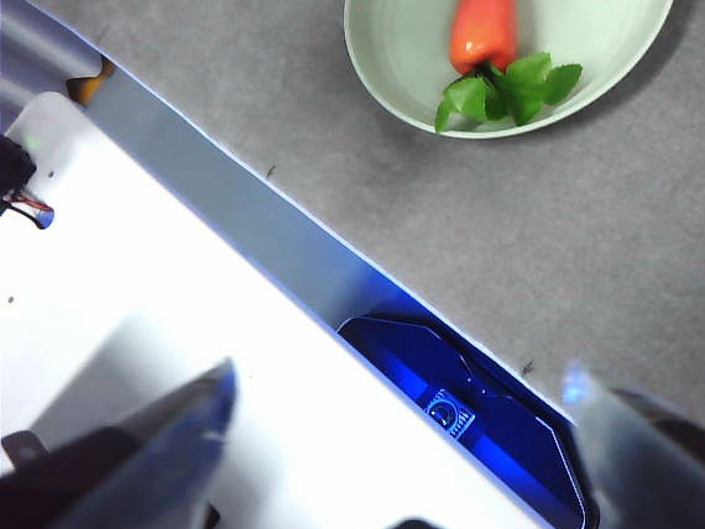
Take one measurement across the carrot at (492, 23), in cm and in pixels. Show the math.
Actual size ≈ 3.6 cm
Endpoints: (453, 23), (516, 23)
Apparent size = 516 − 453 = 63 px
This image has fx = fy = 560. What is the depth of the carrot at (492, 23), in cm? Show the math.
Distance from the camera = focal length × actual size ÷ apparent size = 560 × 3.6 ÷ 63 = 32.0 cm
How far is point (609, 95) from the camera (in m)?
0.324
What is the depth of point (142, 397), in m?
0.389
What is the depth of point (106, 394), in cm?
40.1
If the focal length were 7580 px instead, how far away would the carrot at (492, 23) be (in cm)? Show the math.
Distance from the camera = focal length × actual size ÷ apparent size = 7580 × 3.6 ÷ 63 = 433.1 cm
